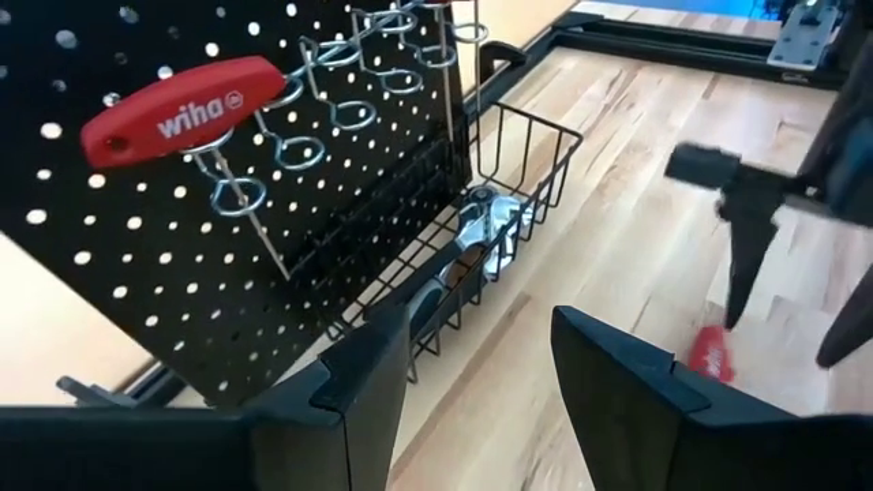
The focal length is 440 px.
> Reading the picture like a line of English text, which of the red handle or the red T-handled key at (184, 122) would you reach last?
the red handle
> Imagine looking back at the camera from the far side of the scene. Would the red T-handled key at (184, 122) be on your right or left compared to the red handle?
right
> Viewed upside down, would the red T-handled key at (184, 122) look higher in the photo than the red handle?
no
> A robot ignoring depth compares the image sizes of the red handle and the red T-handled key at (184, 122). Would it underestimate or overestimate the true size of the red handle relative to the red T-handled key at (184, 122)?
underestimate
